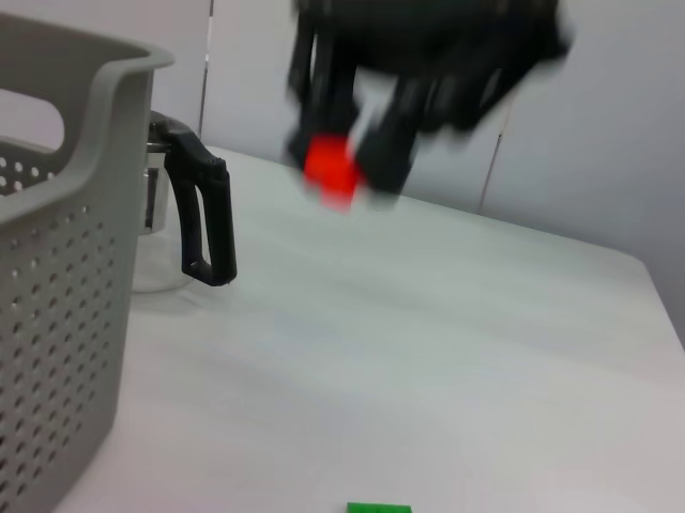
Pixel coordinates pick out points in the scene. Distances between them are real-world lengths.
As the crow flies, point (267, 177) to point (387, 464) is 507 mm.
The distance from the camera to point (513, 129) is 810 mm.
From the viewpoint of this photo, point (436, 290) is 593 mm away.
